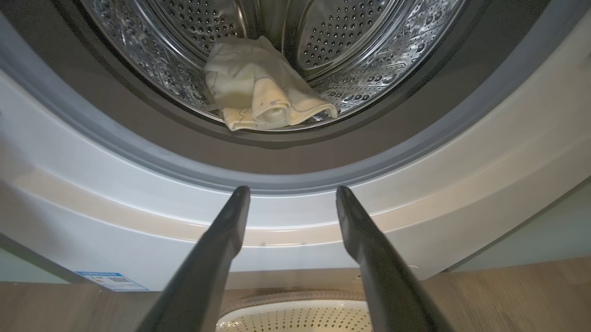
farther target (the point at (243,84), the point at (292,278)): the point at (292,278)
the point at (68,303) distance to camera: 39.7 centimetres
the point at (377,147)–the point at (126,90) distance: 21.7 centimetres
